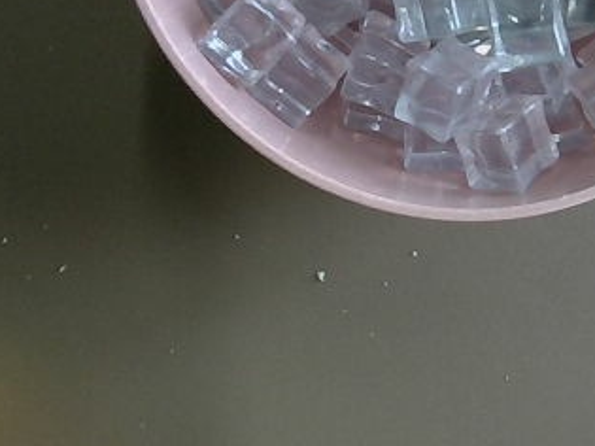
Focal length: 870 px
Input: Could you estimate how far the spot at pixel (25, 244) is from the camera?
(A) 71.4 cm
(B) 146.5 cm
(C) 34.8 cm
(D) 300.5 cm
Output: (C)
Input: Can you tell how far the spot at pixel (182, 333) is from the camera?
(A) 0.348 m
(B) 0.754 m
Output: (A)
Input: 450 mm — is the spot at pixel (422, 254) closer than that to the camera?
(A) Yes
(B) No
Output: (A)
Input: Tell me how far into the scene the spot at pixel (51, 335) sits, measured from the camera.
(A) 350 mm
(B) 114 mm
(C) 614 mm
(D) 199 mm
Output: (A)
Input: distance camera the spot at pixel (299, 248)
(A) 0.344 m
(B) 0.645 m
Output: (A)
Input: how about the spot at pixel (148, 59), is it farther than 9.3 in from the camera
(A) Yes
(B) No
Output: (A)
